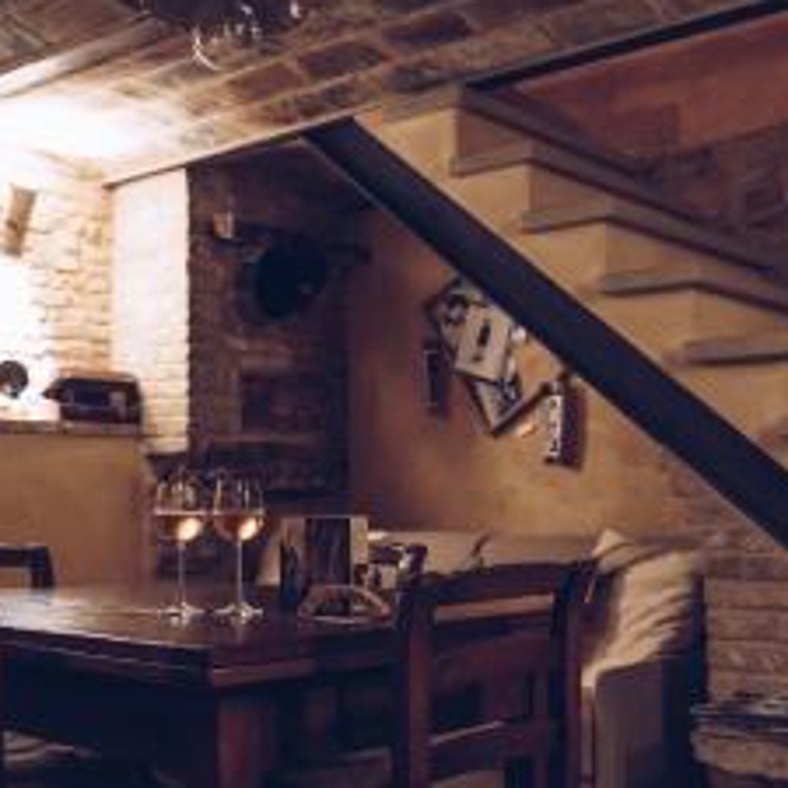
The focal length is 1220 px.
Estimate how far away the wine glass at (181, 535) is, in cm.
220.9
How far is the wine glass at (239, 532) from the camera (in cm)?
217.6
